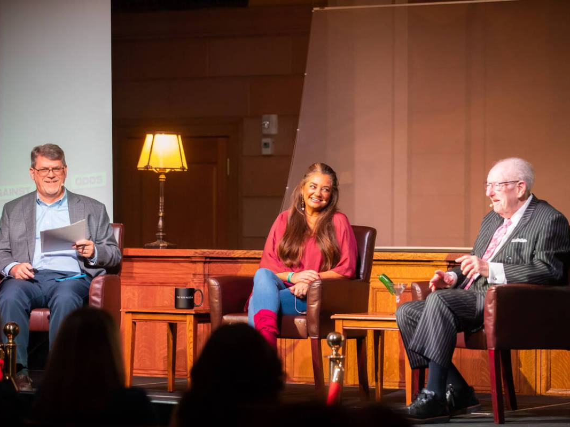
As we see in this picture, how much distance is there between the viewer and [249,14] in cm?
1399

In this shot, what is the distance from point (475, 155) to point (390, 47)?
1095 millimetres

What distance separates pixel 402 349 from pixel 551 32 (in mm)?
2653

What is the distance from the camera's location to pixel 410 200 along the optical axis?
32.3ft

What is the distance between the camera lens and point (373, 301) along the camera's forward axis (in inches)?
336

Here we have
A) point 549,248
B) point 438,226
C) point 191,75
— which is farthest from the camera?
point 191,75

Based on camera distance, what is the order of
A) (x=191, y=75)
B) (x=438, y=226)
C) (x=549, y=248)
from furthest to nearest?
1. (x=191, y=75)
2. (x=438, y=226)
3. (x=549, y=248)

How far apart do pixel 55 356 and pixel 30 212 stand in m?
5.45

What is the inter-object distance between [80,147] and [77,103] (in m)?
0.33

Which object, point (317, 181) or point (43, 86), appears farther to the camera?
point (43, 86)

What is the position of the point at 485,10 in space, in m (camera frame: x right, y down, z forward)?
(1.27, -1.28, 10.14)

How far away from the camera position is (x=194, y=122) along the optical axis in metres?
14.4

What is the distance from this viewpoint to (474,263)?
21.0 ft

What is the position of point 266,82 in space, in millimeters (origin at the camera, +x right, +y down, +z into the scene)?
(-162, -1136, 13938)

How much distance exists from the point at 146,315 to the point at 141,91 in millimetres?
7244

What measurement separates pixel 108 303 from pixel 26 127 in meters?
3.13

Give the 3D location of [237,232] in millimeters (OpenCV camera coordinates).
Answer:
(-419, 174, 14353)

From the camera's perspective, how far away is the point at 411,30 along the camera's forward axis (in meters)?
10.4

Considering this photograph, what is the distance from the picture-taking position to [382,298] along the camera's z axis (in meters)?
8.51

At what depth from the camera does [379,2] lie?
1057 cm

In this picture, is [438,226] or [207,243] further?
[207,243]

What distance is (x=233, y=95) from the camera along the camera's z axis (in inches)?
557

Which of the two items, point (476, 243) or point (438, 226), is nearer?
point (476, 243)
